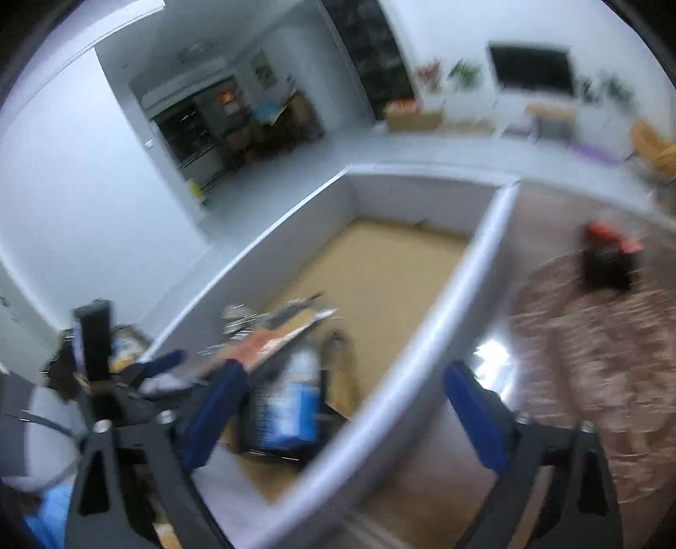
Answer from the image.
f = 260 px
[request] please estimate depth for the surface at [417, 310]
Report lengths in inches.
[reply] 13.3 in
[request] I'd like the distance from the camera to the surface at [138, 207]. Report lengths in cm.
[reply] 172.3 cm
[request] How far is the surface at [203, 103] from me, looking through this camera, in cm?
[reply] 286.5 cm
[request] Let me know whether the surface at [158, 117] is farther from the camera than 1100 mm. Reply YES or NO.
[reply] YES
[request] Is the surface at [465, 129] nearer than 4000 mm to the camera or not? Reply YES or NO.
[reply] YES
